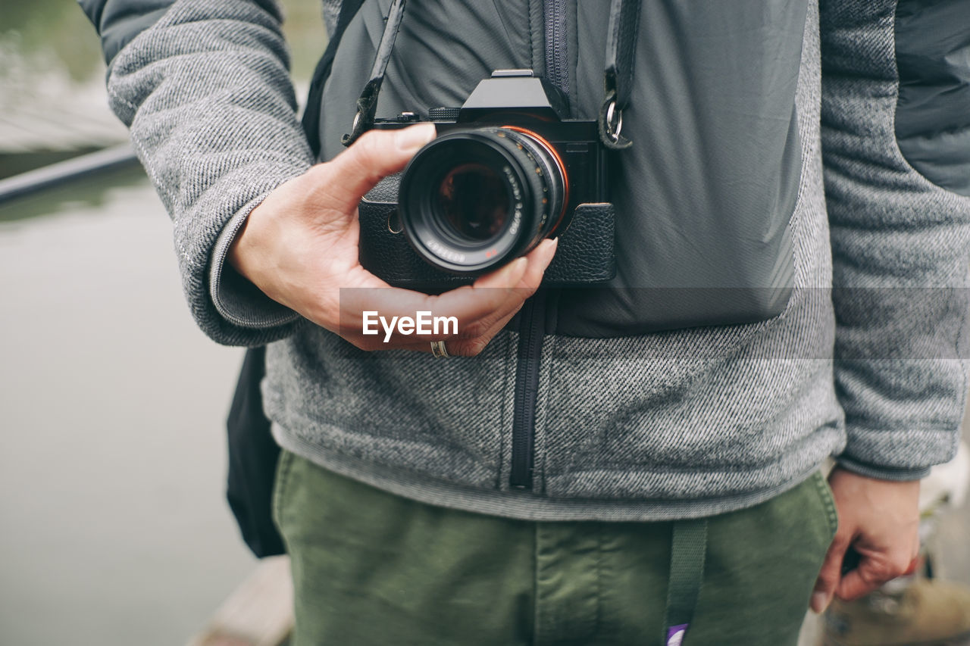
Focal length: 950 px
Estimate how far the orange ring on lens located at [558, 163] lies from the camera lens located at [482, 198] in the physical scene.
(A) 4.3 cm
(B) 12.4 cm
(C) 7.3 cm
A
Estimate how far point [593, 79] lies from the jacket zipper located at [527, 388] in the physical scene.
(A) 17.1 cm
(B) 33.8 cm
(C) 131.5 cm
(D) 66.6 cm
A
Estimate how far the jacket cuff located at [239, 287] lies from the camera body located at [492, 192] in the physical scene.
(A) 15.6 cm
(B) 25.4 cm
A
Estimate how far point [635, 453] lies from point [746, 198] in the physical scene.
(A) 23.6 cm
(B) 15.8 cm
B
